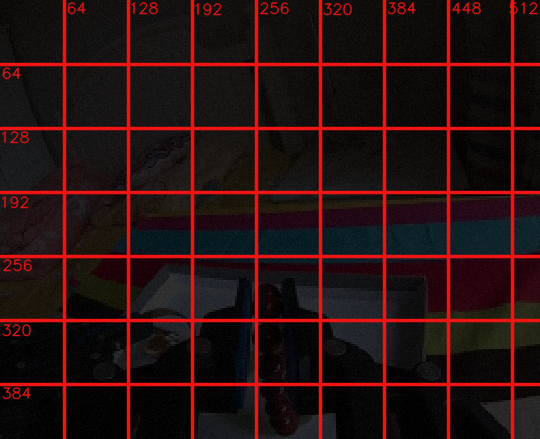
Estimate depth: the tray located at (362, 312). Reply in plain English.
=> Somewhere near 9.9 inches.
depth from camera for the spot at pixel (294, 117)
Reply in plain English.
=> About 42.3 inches from the camera.
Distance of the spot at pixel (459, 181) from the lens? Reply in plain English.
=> About 24.6 inches from the camera.
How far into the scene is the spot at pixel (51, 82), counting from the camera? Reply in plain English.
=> Close to 58.3 inches.
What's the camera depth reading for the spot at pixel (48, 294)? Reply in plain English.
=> Depth: 31.4 inches.
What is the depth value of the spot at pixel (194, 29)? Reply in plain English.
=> It's roughly 40.1 inches from the lens.
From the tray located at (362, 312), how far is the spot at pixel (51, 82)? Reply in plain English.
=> The distance is about 86.0 inches.
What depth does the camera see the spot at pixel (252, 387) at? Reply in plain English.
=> 8.6 inches.
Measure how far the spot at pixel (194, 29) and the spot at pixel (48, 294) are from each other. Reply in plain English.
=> It comes to 43.9 inches.
